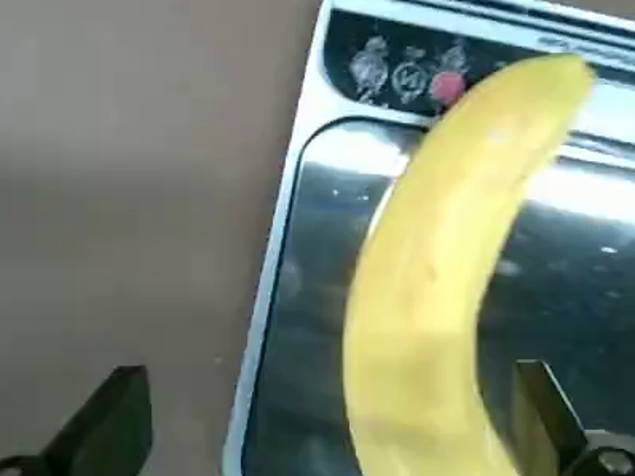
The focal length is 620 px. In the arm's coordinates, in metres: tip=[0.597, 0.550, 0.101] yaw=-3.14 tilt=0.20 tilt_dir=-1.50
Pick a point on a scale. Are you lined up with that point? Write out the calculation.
Scale: pixel (335, 246)
Where the gripper would land: (345, 336)
Error right in the image ≈ -0.005 m
Error up in the image ≈ 0.026 m
Image right, in the arm's axes = (cos(yaw), sin(yaw)) = (cos(-3.14), sin(-3.14)) = (-1.000, -0.002)
Image up, in the arm's axes = (-sin(yaw), cos(yaw)) = (0.002, -1.000)
Move = error right · image right + error up · image up = -0.005 · (-1.000, -0.002) + 0.026 · (0.002, -1.000) = (0.005, -0.026) m
Target = tip + move = (0.597, 0.550) + (0.005, -0.026) = (0.602, 0.524) m
Distance to move = √(0.005² + (-0.026)²) = 0.026 m
Lined up (within 0.02 m)? 0.026 ≥ 0.02, so no
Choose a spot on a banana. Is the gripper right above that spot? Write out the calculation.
Banana: pixel (439, 275)
Where the gripper would land: (345, 336)
Error right in the image ≈ 0.029 m
Error up in the image ≈ 0.019 m
Image right, in the arm's axes = (cos(yaw), sin(yaw)) = (cos(-3.14), sin(-3.14)) = (-1.000, -0.002)
Image up, in the arm's axes = (-sin(yaw), cos(yaw)) = (0.002, -1.000)
Move = error right · image right + error up · image up = 0.029 · (-1.000, -0.002) + 0.019 · (0.002, -1.000) = (-0.029, -0.019) m
Target = tip + move = (0.597, 0.550) + (-0.029, -0.019) = (0.568, 0.531) m
Distance to move = √((-0.029)² + (-0.019)²) = 0.035 m
Lined up (within 0.02 m)? 0.035 ≥ 0.02, so no
